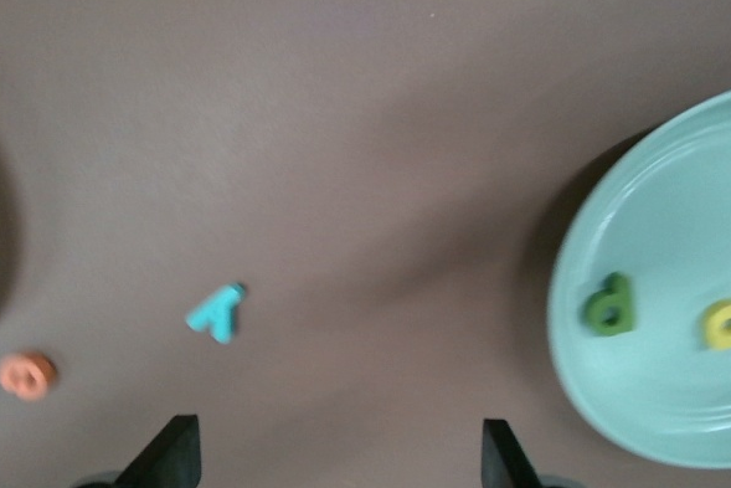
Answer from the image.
1. Project the fingertip-to-blue plate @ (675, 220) vector onto the approach axis: how long is it?
[A] 8.4 centimetres
[B] 12.2 centimetres
[C] 17.5 centimetres
A
2. Vertically, in the gripper's view, how far is the blue plate from the jaws' center line?
[A] up 6.7 centimetres
[B] down 6.7 centimetres
A
3. Before grasping the blue plate, does the gripper need to go left?
[A] Yes
[B] No
B
